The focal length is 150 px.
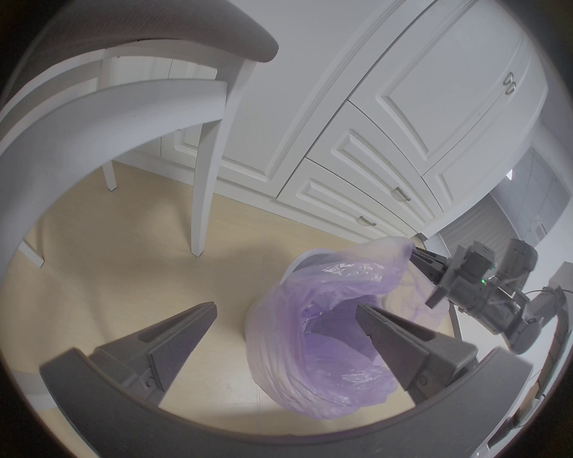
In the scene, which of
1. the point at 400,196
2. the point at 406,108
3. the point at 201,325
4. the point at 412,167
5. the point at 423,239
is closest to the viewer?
the point at 201,325

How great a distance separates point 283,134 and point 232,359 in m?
0.556

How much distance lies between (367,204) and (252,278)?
1.602 ft

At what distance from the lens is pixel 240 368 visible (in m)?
0.273

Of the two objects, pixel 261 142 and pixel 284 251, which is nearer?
pixel 261 142

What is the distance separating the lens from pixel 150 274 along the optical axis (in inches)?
11.25

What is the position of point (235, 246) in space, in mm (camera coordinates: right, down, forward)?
(-152, 50, 452)

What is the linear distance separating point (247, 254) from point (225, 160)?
0.286 m

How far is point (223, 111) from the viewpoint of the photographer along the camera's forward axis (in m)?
0.126

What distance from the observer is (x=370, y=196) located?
518mm

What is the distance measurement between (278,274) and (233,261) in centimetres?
14.6

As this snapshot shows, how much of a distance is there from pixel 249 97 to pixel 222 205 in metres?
0.344

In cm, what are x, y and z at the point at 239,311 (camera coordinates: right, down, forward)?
(-11.8, 20.6, 35.5)

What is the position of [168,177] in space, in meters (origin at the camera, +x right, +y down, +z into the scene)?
(-0.410, -0.182, 0.440)

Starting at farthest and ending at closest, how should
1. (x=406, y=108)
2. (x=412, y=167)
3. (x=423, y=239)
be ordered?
(x=423, y=239) → (x=412, y=167) → (x=406, y=108)

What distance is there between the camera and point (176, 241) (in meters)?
0.365

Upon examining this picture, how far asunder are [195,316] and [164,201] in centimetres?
48.6

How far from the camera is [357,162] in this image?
412 mm

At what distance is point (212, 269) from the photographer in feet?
1.235

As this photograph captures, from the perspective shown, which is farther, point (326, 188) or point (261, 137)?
point (326, 188)

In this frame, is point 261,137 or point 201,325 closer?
point 201,325

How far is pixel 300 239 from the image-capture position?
0.605 meters

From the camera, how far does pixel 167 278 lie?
0.304 metres
